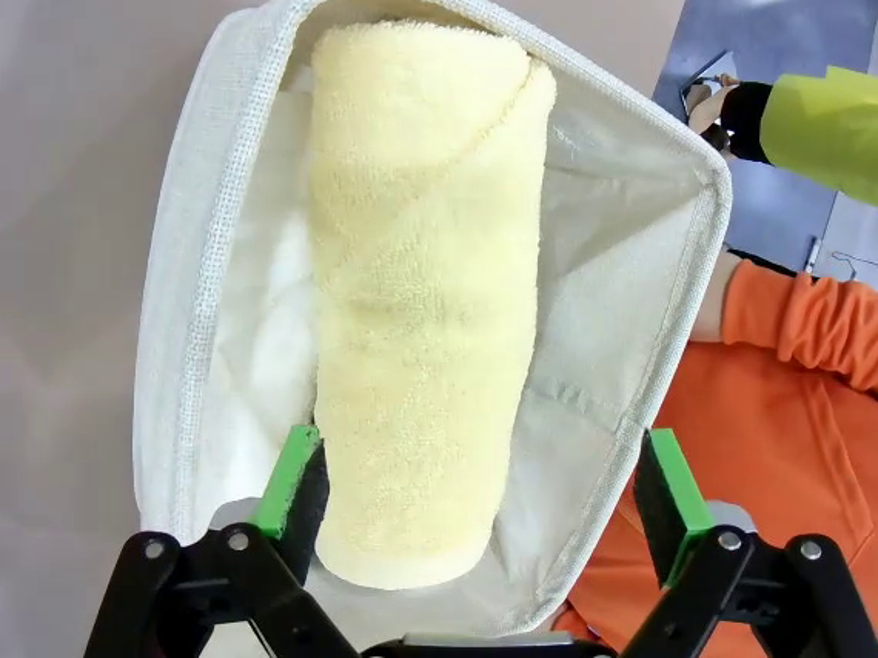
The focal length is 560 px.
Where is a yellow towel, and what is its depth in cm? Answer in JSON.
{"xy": [418, 319], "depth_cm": 17.3}
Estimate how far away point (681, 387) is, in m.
0.522
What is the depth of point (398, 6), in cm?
14.2
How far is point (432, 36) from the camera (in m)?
0.141
